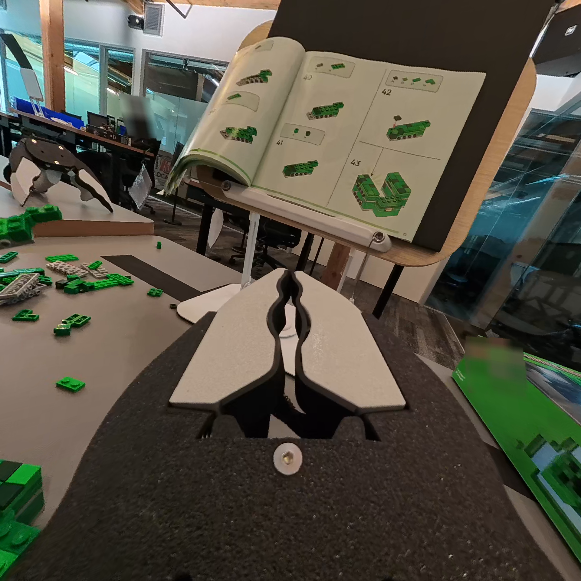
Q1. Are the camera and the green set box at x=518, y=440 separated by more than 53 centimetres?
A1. no

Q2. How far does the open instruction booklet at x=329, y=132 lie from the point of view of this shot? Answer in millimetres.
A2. 275

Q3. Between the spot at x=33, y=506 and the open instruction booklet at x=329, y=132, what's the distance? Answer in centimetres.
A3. 36.2

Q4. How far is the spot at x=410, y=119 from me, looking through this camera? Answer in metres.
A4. 0.255

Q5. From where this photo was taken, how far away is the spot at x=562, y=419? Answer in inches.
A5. 8.4

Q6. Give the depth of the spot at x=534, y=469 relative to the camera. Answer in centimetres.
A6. 22.0

